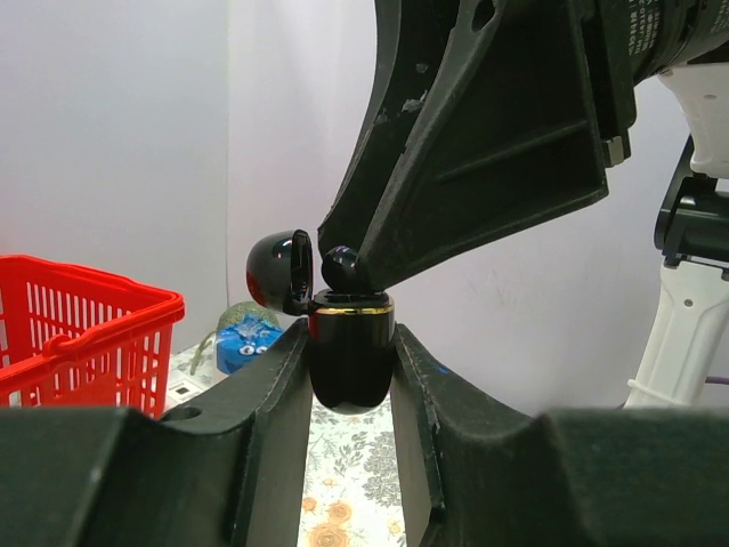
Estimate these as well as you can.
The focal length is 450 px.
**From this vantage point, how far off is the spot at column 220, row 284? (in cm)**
Depth: 100.5 centimetres.

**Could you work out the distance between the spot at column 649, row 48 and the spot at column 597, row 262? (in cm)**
~60.3 centimetres

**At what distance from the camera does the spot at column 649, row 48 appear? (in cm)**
15.7 centimetres.

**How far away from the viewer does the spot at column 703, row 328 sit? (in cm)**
About 40.1 centimetres.

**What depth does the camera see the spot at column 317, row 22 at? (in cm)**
About 79.2 centimetres.

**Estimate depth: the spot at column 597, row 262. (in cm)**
About 69.7 centimetres.

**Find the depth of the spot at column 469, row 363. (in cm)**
Maybe 82.4 centimetres.

